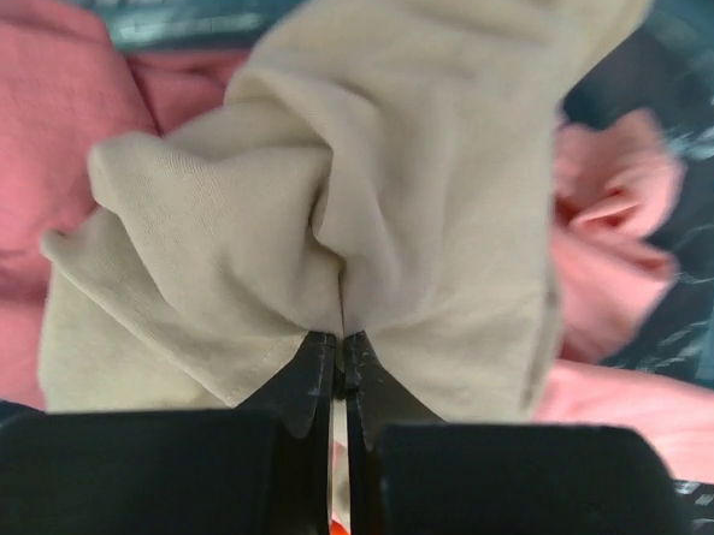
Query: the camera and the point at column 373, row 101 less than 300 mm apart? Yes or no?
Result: Yes.
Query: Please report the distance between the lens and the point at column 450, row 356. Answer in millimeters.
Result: 175 mm.
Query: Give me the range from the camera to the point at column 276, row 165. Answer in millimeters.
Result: 131 mm.
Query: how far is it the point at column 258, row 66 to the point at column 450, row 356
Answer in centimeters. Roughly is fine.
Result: 12 cm.
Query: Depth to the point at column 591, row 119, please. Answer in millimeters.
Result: 256 mm.
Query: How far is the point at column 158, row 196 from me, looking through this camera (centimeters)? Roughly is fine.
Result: 12 cm.
